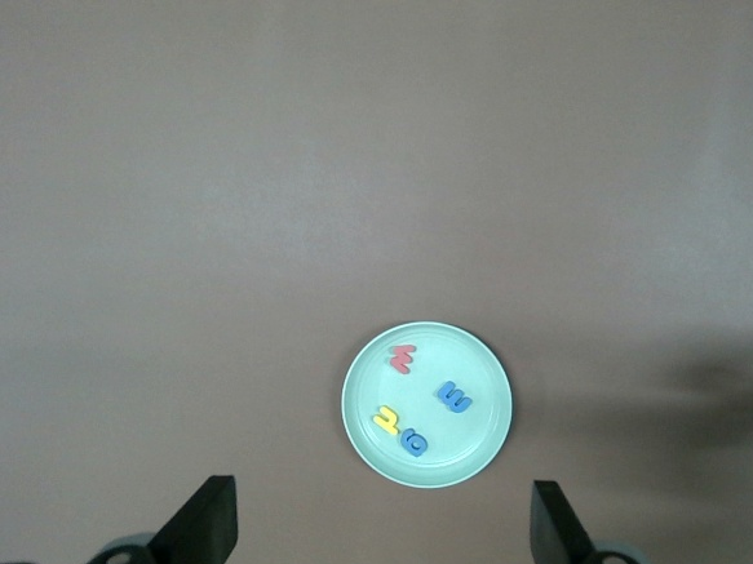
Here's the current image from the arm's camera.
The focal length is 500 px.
Query: Distance of the blue plate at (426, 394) from the gripper fingertips?
Result: About 441 millimeters
